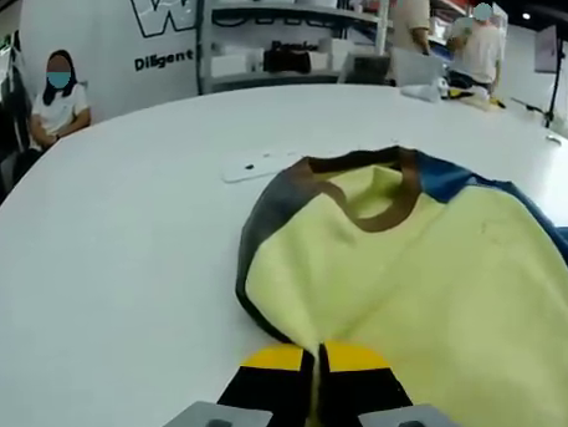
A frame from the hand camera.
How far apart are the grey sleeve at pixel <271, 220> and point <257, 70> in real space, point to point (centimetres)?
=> Roughly 193 centimetres in a straight line.
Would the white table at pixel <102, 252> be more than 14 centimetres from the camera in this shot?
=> yes
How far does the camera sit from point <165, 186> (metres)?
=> 0.27 metres from the camera.
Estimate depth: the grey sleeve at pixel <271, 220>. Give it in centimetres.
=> 16 centimetres.
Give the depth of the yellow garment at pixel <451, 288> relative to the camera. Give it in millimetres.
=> Somewhere near 121 millimetres.
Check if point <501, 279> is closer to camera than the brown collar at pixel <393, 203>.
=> yes
